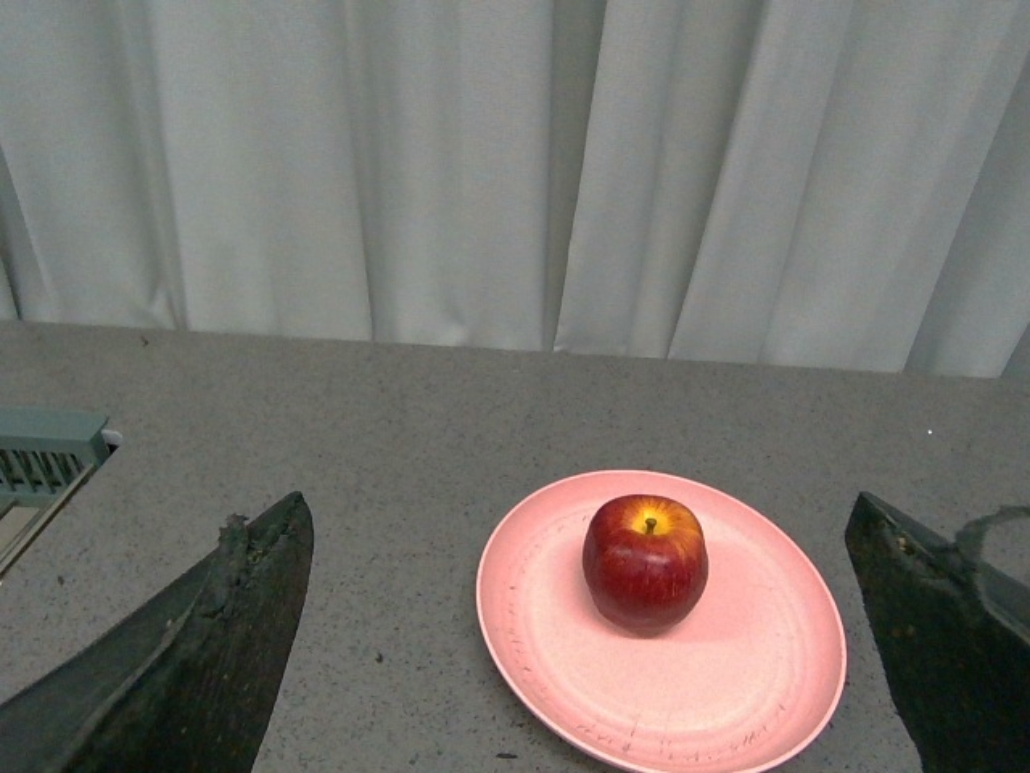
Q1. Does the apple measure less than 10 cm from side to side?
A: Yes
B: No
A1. A

